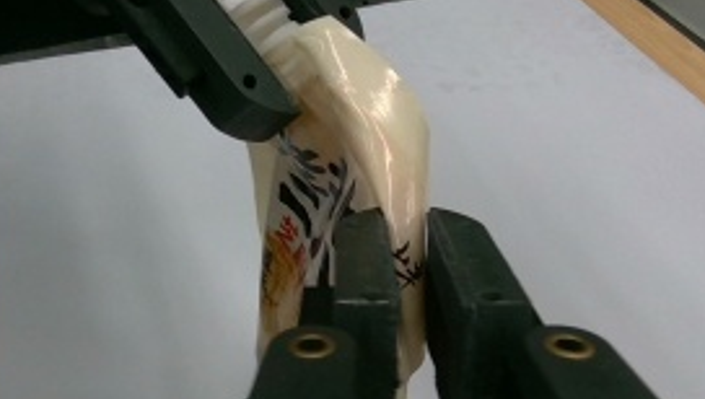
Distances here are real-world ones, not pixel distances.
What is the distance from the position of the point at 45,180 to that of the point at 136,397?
16.3 cm

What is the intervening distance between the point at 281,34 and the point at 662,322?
27.7cm

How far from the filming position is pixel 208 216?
337 millimetres

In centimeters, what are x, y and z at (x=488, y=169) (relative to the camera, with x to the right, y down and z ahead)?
(9.0, -1.9, 37.3)

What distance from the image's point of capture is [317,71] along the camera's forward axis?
0.098 meters

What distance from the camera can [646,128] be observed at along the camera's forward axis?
407 millimetres

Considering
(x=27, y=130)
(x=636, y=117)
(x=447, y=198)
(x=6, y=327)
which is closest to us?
(x=6, y=327)

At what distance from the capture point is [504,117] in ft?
1.338

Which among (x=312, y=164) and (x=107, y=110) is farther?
(x=107, y=110)

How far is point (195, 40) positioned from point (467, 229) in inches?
2.56

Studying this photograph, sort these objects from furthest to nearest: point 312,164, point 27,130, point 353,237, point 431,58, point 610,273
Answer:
point 431,58, point 27,130, point 610,273, point 312,164, point 353,237

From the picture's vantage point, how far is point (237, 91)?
11.4cm

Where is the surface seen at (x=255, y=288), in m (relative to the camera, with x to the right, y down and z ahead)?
(-0.052, 0.049, 0.305)

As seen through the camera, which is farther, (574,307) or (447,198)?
(447,198)

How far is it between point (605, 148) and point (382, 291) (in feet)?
1.195

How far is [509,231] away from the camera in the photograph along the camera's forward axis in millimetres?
339

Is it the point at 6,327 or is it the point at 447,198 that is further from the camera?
the point at 447,198

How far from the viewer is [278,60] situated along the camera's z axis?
0.120 m

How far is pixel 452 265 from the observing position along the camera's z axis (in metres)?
0.084

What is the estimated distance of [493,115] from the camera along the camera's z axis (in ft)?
1.341

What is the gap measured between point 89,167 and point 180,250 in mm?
93

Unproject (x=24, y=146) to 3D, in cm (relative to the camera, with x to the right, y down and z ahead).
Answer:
(-21.4, -3.4, 36.9)
